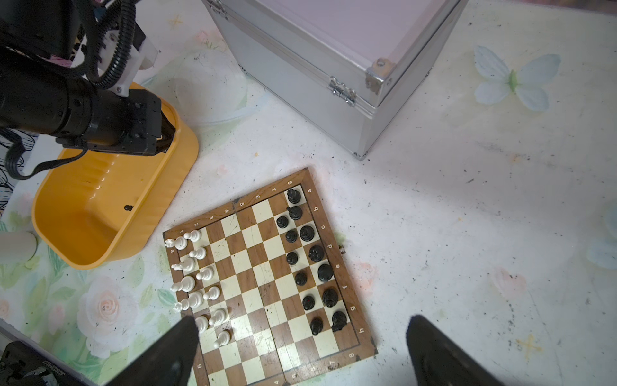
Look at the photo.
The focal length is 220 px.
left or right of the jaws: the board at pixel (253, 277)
left

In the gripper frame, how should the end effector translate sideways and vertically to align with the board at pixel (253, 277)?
left 6.4 centimetres, down 13.0 centimetres

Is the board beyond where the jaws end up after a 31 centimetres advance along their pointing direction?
no

